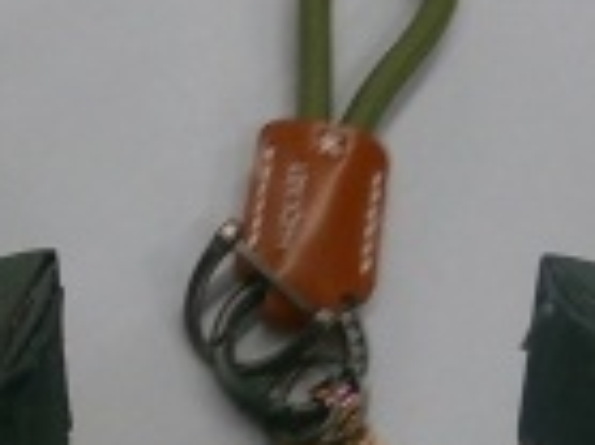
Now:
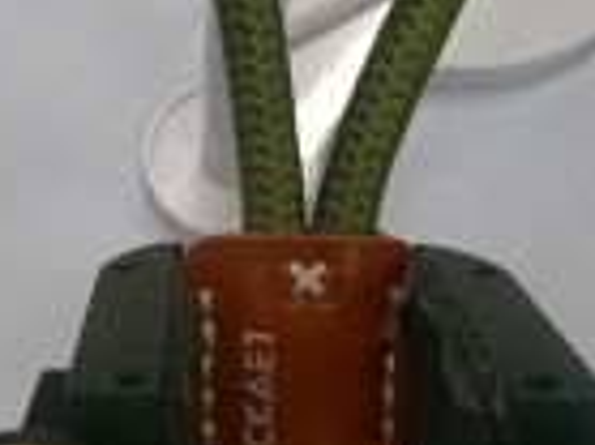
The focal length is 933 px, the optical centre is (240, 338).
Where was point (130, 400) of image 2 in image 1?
on the gripper
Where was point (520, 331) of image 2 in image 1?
on the gripper
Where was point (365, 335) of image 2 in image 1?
moved
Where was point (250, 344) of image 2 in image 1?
moved
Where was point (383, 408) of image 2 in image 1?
moved
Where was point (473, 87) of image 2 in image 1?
out of view
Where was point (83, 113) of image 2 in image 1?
out of view
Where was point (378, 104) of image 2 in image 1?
moved
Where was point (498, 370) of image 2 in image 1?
on the gripper
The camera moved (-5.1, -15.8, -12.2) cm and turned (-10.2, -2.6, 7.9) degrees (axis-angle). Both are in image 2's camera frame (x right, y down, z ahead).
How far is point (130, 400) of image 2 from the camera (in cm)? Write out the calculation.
Same point in image 1: it moves with the camera, so can't triangulate
Estimated depth ≈ 7.6 cm
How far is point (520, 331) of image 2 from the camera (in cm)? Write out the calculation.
Same point in image 1: it moves with the camera, so can't triangulate
Estimated depth ≈ 8.5 cm
